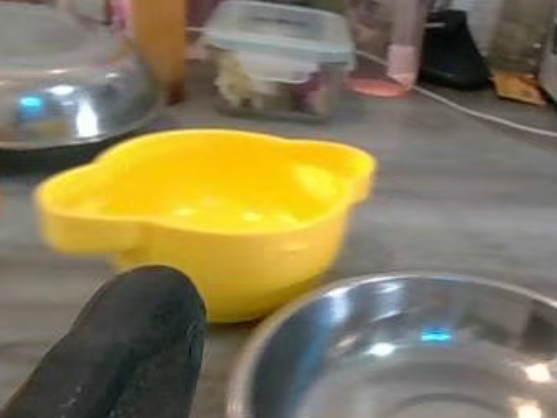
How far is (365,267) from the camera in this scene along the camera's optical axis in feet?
1.07

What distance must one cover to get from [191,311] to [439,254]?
10.62 inches

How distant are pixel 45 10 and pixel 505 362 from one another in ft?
1.27

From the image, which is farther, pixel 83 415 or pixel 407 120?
pixel 407 120

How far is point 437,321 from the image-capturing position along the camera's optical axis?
262mm

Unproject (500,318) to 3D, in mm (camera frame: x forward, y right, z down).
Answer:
(258, 89, 44)

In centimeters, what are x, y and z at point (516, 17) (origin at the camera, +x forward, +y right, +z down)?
(70.4, 25.3, -20.5)

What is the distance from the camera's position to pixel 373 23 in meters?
0.60

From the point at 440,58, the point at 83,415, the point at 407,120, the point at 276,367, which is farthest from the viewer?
the point at 440,58

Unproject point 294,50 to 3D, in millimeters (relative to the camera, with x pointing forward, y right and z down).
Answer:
(489, 13, -112)

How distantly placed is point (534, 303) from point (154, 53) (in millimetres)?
354

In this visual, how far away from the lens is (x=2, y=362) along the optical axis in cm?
25.0

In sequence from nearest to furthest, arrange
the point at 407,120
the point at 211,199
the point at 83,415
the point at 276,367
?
the point at 83,415, the point at 276,367, the point at 211,199, the point at 407,120

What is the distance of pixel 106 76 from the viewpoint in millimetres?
427

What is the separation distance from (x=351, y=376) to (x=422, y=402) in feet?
0.09

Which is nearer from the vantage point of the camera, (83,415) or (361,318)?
(83,415)

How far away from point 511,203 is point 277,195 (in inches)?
6.85

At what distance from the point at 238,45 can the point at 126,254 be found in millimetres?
273

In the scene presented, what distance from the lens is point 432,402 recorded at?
0.23 meters

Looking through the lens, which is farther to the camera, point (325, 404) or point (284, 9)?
point (284, 9)

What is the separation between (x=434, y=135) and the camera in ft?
1.73

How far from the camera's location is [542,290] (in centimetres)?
31.9

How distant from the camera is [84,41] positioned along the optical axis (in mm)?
449
